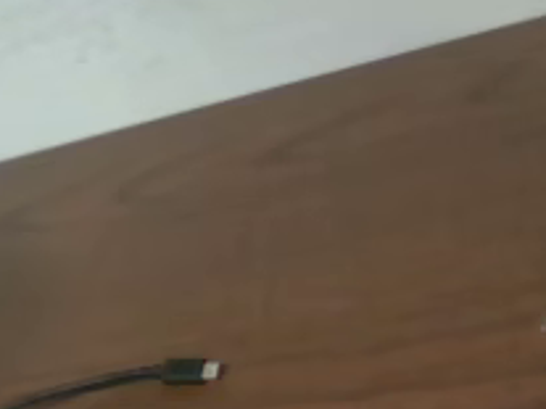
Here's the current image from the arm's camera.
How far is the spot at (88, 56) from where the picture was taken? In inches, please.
About 25in
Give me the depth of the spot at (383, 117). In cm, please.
About 54cm
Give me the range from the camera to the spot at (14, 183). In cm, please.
About 66cm
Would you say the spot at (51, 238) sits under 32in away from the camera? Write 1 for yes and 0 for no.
1
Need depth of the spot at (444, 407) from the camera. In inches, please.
About 13in
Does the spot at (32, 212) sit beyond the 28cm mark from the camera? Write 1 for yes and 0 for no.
1
